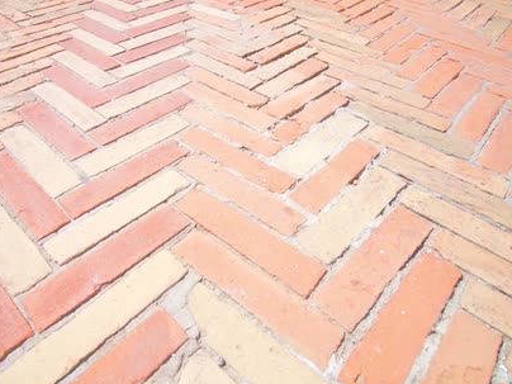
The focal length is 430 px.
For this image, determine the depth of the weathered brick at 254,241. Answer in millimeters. Somewhere near 602 millimeters.
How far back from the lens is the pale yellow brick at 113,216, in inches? The camera is 24.7 inches from the pale yellow brick at 113,216.
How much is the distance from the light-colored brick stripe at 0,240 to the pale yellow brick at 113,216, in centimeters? Around 15.6 centimeters, point to point.
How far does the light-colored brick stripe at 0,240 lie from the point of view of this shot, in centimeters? Roughly 59.8 centimeters from the viewpoint.
